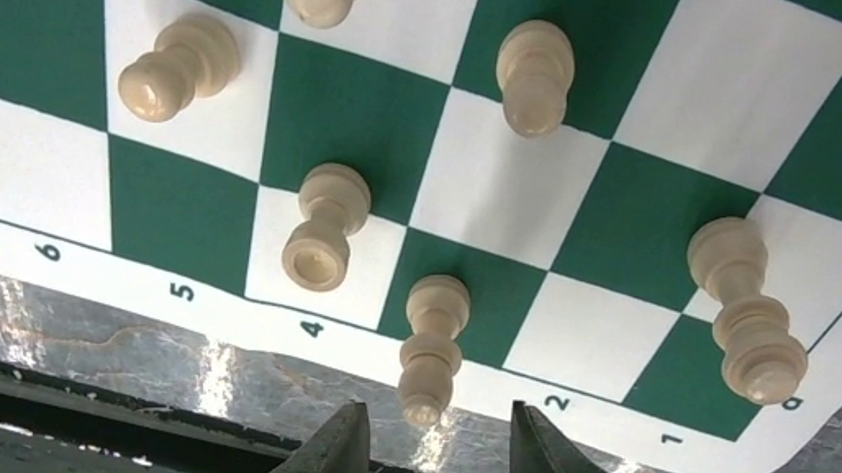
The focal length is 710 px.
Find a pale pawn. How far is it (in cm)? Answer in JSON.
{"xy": [182, 72], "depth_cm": 13.4}
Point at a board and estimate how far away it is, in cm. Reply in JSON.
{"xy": [795, 102], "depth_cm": 14.5}
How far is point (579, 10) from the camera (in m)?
0.138
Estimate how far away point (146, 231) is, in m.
0.183
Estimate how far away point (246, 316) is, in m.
0.198
